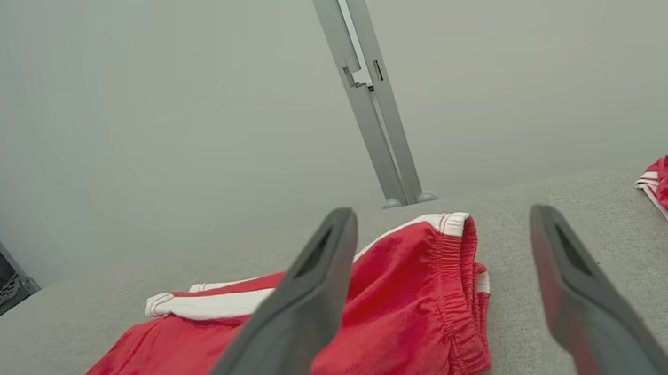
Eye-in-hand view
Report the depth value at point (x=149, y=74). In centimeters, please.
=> The distance between the lens and point (x=149, y=74) is 88.5 centimeters.
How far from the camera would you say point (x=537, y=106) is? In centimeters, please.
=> Measured from the camera, point (x=537, y=106) is 68.7 centimeters away.
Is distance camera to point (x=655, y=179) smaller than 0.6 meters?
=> yes
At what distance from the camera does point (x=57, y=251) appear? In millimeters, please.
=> The camera sees point (x=57, y=251) at a depth of 1193 millimeters.
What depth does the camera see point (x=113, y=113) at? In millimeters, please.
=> Point (x=113, y=113) is at a depth of 950 millimeters.
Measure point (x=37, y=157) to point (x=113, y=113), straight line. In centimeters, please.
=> The actual distance between point (x=37, y=157) and point (x=113, y=113) is close to 24.5 centimeters.
